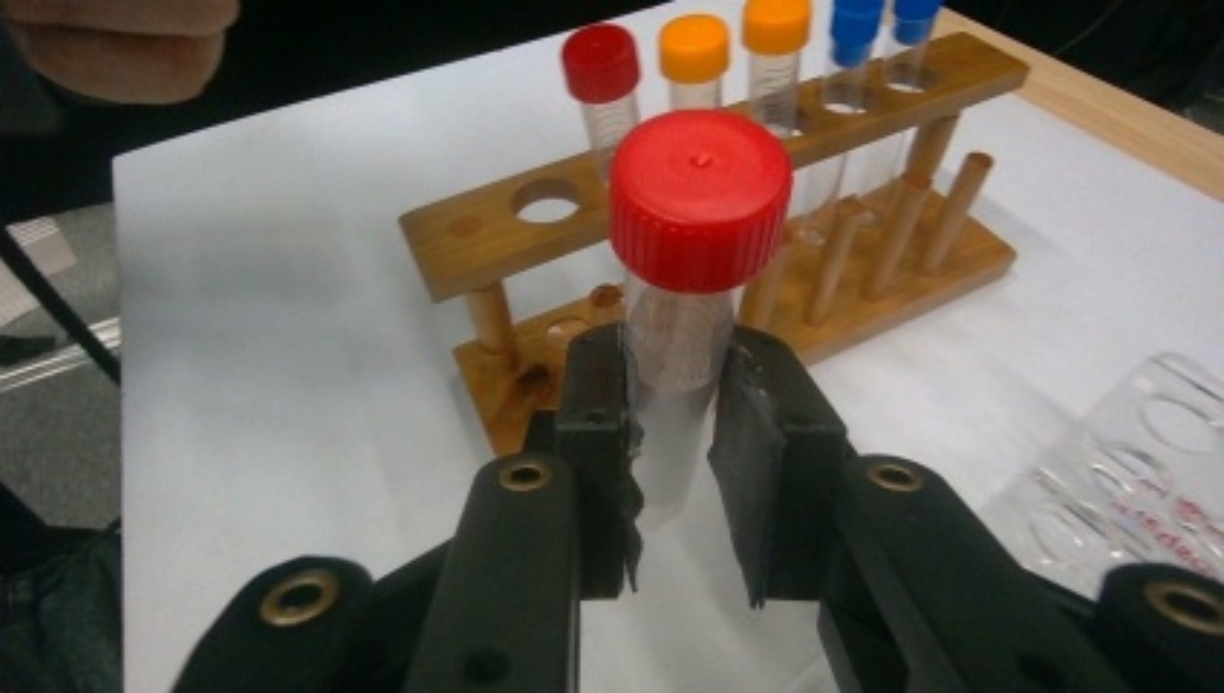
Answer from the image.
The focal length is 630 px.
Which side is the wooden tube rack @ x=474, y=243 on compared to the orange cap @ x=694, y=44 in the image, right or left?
Left
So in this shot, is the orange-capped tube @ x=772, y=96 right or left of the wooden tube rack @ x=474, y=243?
Right
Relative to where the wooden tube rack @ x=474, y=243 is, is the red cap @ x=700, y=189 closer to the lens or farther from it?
Closer
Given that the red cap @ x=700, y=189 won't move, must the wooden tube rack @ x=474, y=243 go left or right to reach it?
Right
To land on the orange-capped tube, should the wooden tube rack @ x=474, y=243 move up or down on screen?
Up
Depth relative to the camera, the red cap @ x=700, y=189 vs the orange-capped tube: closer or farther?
Closer
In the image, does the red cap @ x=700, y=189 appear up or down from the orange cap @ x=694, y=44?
Down
